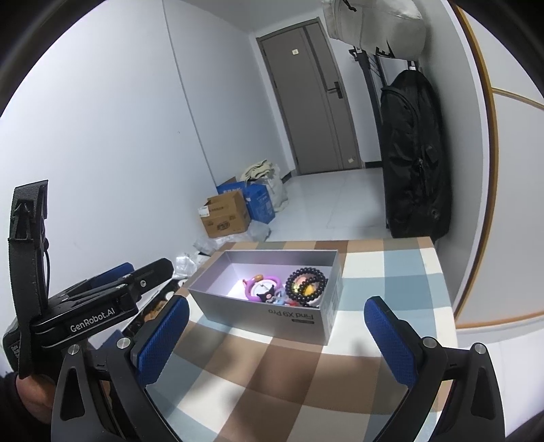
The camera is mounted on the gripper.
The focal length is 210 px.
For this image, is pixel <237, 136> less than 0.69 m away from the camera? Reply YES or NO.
NO
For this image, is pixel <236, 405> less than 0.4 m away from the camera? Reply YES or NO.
YES
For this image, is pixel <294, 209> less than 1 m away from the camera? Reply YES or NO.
NO
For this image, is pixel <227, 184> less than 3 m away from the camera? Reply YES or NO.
YES
